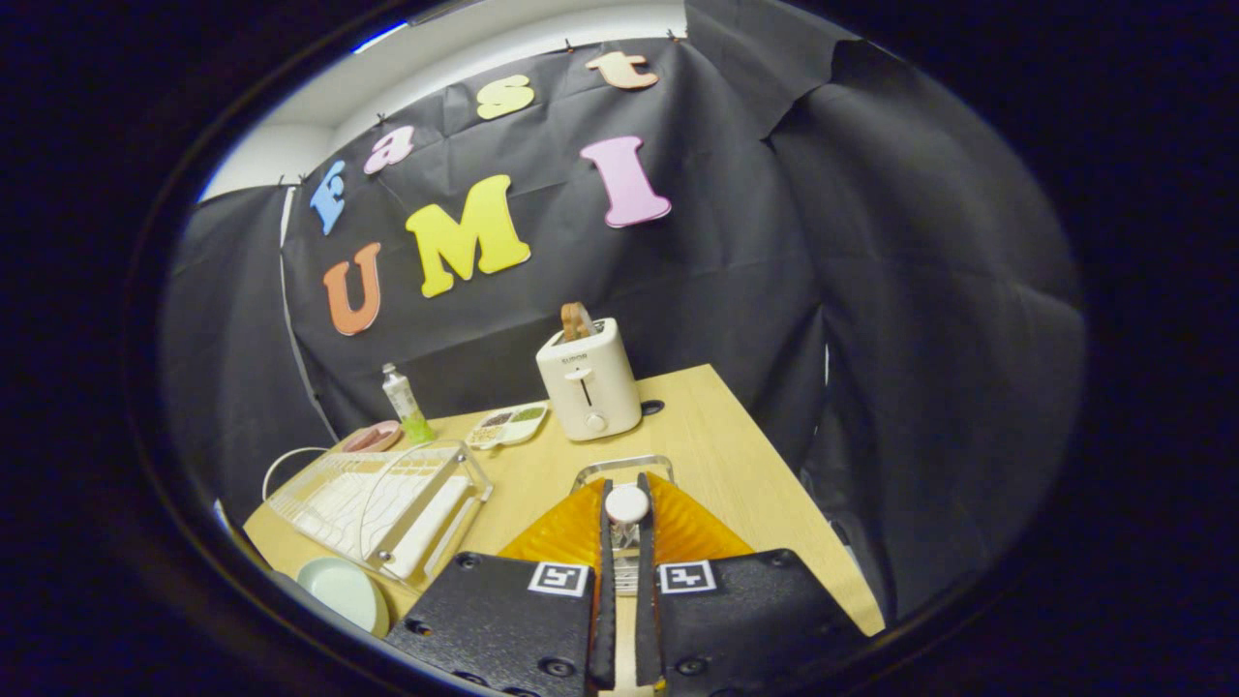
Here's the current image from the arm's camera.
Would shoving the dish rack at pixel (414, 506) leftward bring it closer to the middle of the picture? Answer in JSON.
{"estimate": "no"}
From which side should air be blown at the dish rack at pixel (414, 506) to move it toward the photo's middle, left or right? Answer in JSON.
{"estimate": "left"}
